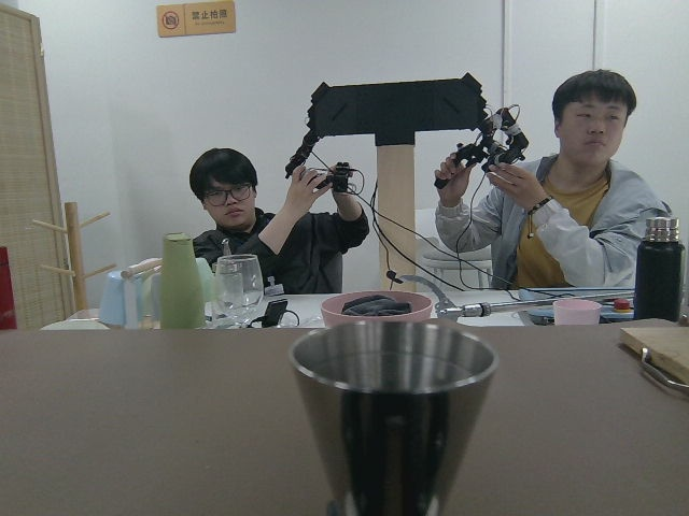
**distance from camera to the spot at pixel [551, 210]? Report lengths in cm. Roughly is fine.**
128 centimetres.

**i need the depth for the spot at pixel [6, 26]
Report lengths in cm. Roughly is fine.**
166 centimetres.

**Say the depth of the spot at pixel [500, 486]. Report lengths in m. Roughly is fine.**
0.33 metres.

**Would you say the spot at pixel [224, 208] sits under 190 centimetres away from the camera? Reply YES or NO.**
YES.

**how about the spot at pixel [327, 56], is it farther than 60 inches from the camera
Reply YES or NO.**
YES.

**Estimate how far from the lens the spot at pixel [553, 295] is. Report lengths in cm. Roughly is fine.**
114 centimetres.

